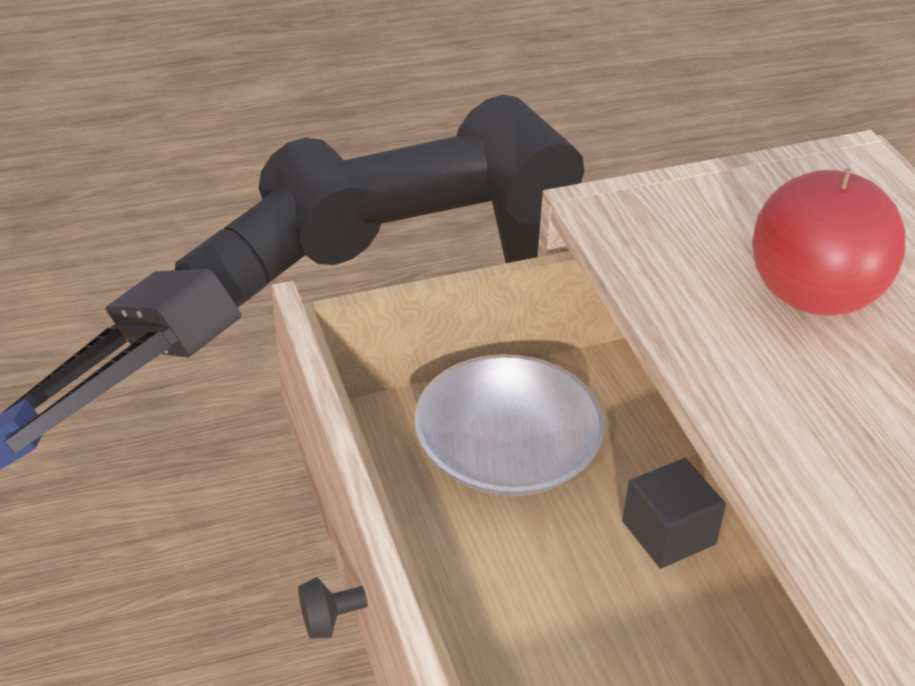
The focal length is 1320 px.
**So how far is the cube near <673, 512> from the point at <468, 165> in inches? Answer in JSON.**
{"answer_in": 13.7}

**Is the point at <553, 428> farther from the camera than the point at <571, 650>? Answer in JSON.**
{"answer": true}

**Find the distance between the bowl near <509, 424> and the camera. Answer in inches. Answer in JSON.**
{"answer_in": 28.8}

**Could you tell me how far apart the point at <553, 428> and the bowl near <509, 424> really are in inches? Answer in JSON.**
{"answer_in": 1.0}

